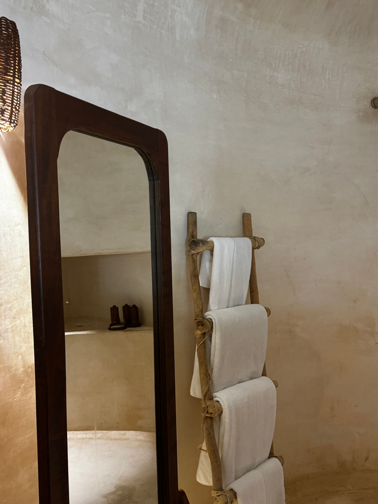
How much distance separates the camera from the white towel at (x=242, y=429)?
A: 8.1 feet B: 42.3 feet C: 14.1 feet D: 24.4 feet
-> A
